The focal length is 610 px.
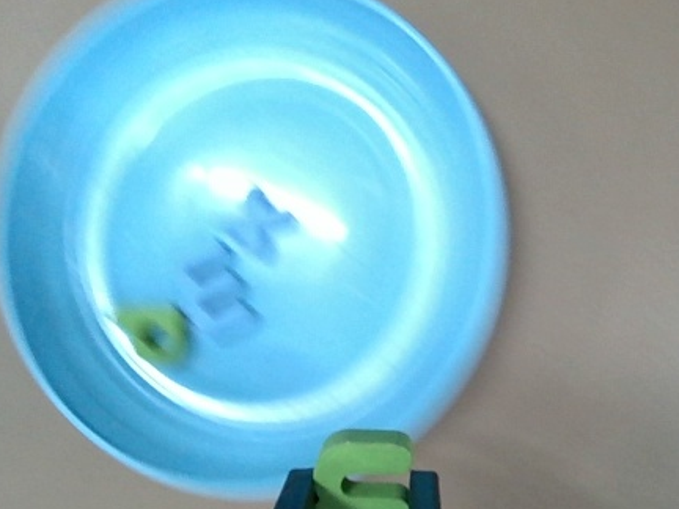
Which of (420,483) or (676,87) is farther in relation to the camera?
(676,87)

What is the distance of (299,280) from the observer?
251 mm

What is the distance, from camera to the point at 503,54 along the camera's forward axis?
0.798 ft

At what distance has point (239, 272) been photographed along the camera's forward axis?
0.255 metres

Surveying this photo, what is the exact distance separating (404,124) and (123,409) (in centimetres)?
16.0

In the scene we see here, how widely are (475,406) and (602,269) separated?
74mm

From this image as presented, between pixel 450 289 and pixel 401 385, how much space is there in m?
0.041

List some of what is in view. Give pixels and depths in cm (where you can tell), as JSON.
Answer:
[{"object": "small green letter", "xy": [363, 479]}, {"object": "green ring-shaped letter", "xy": [154, 333]}, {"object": "blue plate", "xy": [51, 151], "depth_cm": 26.0}]

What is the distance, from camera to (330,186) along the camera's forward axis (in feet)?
0.820

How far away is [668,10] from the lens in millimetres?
231

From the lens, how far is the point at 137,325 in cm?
25.8

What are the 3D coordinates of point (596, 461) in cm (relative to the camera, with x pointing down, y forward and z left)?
(8.1, 22.4, -10.1)

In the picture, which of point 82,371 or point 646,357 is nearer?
point 646,357

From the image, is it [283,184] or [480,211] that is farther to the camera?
[283,184]

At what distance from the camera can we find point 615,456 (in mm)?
223

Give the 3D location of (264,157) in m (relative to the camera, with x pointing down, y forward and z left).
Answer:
(-0.039, 0.256, 0.030)

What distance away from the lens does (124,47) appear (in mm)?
255

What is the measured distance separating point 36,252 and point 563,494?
0.233 metres
